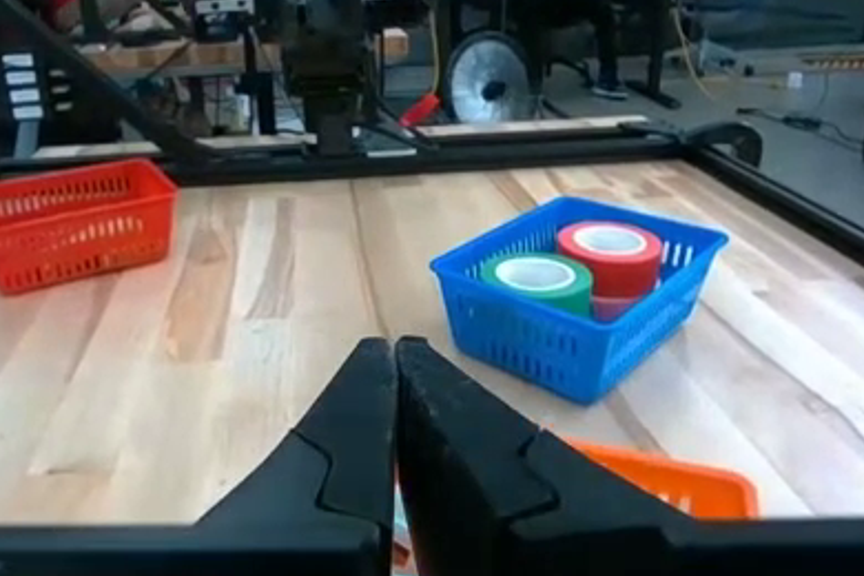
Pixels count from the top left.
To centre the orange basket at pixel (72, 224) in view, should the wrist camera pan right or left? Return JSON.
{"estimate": "left"}
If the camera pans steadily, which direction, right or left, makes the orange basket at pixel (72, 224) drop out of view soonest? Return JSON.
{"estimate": "right"}
